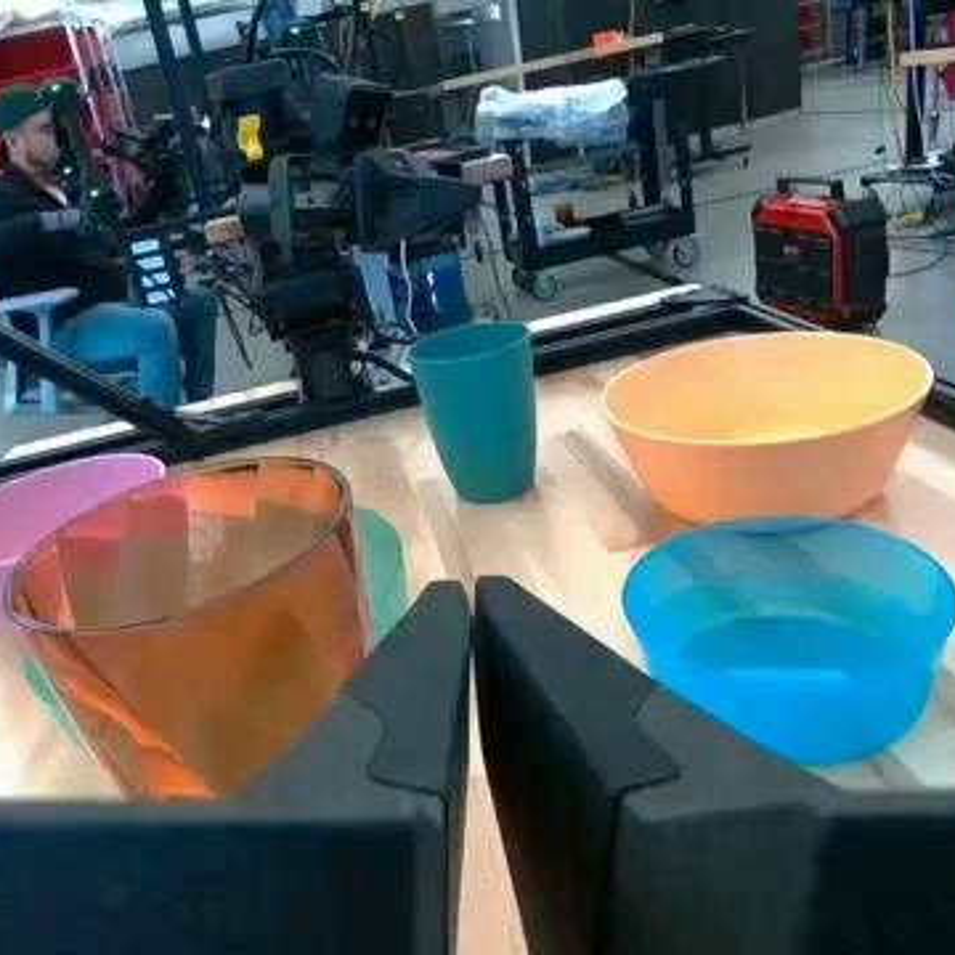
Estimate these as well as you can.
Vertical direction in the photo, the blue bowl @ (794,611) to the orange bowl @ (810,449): up.
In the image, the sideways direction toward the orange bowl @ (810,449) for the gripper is right.
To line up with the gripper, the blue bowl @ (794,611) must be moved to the left in this image.
